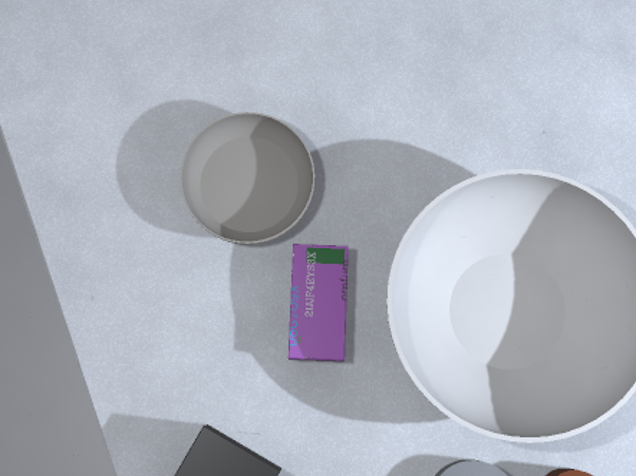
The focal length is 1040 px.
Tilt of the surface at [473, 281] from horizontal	0°
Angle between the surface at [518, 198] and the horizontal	53°
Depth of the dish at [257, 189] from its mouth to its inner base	0.9 inches
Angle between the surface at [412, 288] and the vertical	44°
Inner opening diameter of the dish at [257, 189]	3.5 inches
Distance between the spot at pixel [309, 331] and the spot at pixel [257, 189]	4.2 inches
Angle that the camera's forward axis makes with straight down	10°
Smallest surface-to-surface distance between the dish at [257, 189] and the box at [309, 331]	0.4 inches
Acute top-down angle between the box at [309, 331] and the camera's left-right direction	88°
